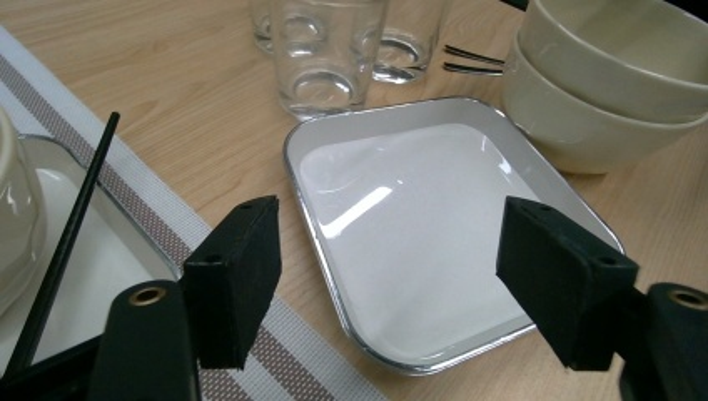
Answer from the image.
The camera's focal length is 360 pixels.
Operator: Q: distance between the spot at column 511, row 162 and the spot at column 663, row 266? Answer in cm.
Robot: 10.4 cm
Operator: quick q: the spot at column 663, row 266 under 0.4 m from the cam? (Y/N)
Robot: Y
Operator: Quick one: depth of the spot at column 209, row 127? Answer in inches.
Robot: 9.3 in
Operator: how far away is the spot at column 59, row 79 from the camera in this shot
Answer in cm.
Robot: 24.5 cm
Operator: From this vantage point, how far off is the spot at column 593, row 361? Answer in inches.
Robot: 2.6 in
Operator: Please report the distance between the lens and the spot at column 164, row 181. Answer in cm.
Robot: 20.5 cm
